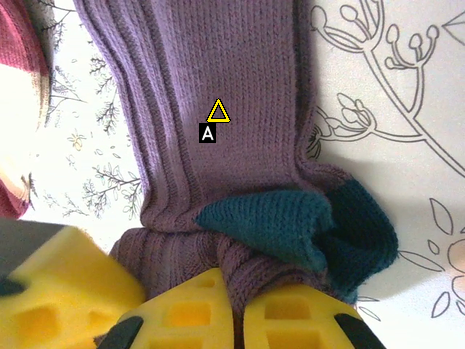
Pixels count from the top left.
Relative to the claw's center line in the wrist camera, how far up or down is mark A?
Target offset 53 mm up.

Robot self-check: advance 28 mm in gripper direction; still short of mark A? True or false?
false

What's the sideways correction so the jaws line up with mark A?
Just about 6 mm left.

